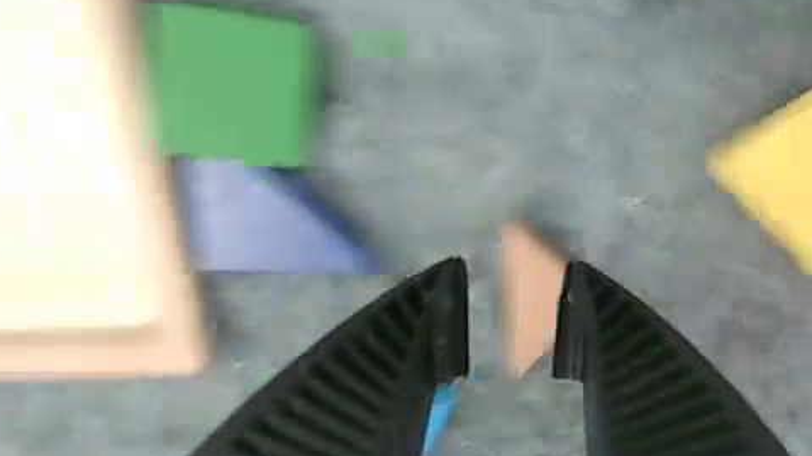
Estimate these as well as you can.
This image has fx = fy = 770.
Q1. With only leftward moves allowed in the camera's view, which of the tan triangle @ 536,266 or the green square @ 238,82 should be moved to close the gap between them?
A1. the tan triangle

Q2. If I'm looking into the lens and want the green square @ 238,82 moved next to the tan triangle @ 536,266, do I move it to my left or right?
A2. left

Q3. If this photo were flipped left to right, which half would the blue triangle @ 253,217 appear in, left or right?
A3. right

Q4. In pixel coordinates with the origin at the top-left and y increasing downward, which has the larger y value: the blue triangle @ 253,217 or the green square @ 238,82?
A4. the blue triangle

